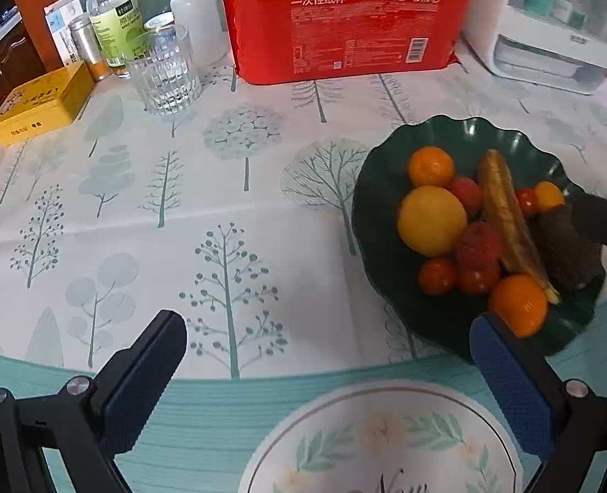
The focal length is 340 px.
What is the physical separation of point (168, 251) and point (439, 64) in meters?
0.391

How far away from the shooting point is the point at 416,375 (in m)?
0.220

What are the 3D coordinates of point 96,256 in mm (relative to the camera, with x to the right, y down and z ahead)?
(-194, 13, 276)

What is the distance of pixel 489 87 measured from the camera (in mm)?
363

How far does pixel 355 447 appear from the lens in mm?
199

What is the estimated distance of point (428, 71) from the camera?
1.247ft

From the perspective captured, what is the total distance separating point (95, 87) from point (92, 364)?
0.417 metres

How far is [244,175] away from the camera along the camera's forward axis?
1.013ft

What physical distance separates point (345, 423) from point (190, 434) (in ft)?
0.360

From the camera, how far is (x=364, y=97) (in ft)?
1.165

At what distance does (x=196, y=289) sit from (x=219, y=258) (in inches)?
1.26

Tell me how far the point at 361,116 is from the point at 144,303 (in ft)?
0.922

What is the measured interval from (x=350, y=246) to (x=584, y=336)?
0.750 ft

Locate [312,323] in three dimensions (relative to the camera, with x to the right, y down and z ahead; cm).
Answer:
(0.6, 5.6, 24.2)

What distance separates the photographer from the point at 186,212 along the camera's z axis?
0.960ft

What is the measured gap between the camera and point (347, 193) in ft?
0.960

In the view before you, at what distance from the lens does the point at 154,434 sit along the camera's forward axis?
0.205m

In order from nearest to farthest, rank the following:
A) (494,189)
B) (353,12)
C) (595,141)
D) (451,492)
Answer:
(451,492) → (494,189) → (353,12) → (595,141)

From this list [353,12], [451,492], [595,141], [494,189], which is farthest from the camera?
[595,141]

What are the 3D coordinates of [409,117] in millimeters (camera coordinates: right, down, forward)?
(114, -139, 336)

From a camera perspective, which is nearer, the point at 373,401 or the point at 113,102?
the point at 373,401

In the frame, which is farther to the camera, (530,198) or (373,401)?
(530,198)

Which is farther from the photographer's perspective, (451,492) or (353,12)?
(353,12)
